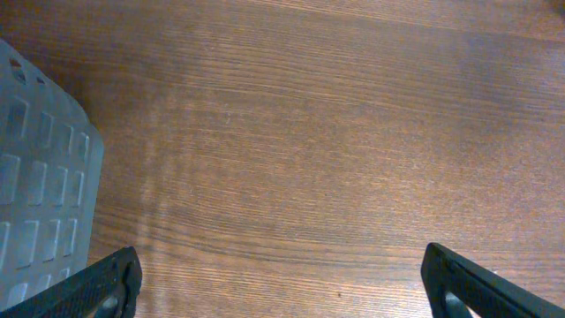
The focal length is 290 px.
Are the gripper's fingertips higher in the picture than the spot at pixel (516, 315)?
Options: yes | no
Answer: yes
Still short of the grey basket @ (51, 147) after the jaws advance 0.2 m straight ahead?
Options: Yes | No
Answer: No
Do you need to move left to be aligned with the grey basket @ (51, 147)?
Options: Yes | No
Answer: Yes
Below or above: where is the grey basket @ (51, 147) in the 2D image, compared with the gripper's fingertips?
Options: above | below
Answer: above
